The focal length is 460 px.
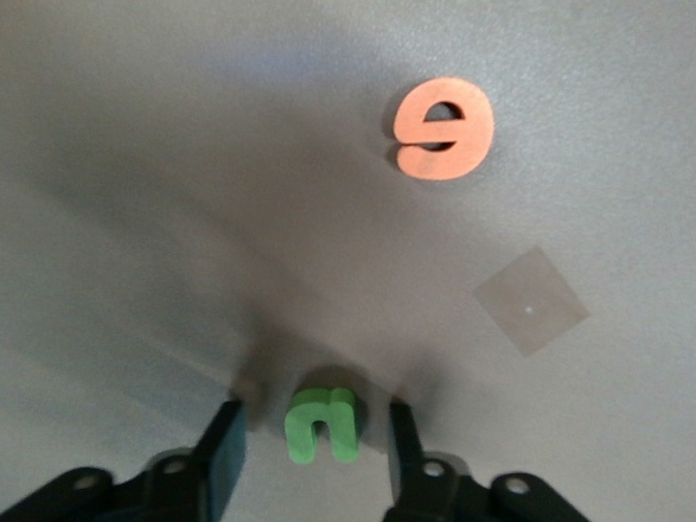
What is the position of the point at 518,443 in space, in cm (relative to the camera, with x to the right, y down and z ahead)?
(5.8, 6.2, 15.6)

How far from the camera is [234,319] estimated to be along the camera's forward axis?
0.144 metres

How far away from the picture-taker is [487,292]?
13.9 centimetres

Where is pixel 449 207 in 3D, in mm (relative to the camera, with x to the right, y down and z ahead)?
(29, -15, 131)

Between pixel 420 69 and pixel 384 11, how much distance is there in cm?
1.7

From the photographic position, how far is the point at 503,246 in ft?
0.440

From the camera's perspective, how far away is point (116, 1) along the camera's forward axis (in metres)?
0.116

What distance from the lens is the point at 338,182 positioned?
0.130 meters

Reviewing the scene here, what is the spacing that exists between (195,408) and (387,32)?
131 millimetres

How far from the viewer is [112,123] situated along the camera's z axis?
0.413 ft

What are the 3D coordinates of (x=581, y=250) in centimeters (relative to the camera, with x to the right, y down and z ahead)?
(6.9, -0.3, 13.4)

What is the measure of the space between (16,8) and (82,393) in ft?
0.380

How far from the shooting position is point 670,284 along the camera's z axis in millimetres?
136

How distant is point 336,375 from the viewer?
0.490 feet

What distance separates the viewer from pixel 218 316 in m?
0.144

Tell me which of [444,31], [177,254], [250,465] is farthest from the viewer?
[250,465]

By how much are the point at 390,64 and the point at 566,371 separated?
0.356 feet

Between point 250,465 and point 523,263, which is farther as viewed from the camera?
point 250,465

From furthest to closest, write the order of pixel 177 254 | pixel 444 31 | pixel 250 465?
pixel 250 465
pixel 177 254
pixel 444 31

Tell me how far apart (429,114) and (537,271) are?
0.185ft

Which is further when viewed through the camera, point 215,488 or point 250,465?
point 250,465

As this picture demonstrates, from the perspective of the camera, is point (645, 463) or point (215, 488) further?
point (645, 463)
